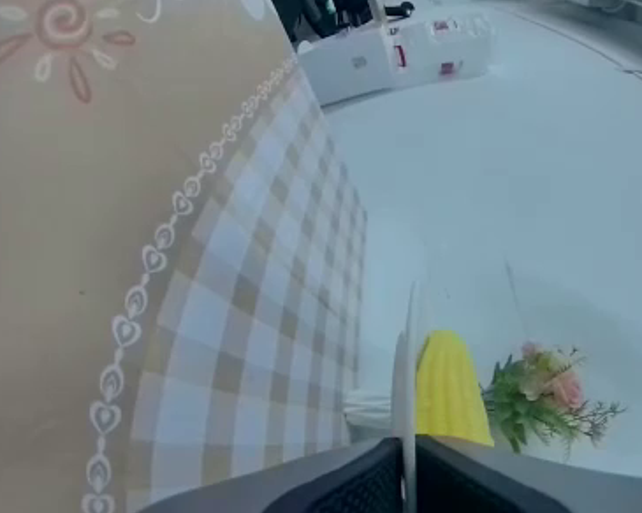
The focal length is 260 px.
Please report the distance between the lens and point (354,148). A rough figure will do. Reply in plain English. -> It's about 1011 mm away.
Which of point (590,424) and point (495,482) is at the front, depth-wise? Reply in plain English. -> The nearer one is point (495,482).
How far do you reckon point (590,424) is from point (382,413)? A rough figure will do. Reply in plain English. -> 280 mm or so.
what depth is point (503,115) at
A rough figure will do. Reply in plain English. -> 820 mm from the camera.
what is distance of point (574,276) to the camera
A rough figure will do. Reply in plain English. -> Roughly 369 mm from the viewpoint.
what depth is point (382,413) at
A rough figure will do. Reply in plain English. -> Looks like 338 mm.
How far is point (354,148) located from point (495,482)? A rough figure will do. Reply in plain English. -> Straight line: 1080 mm.
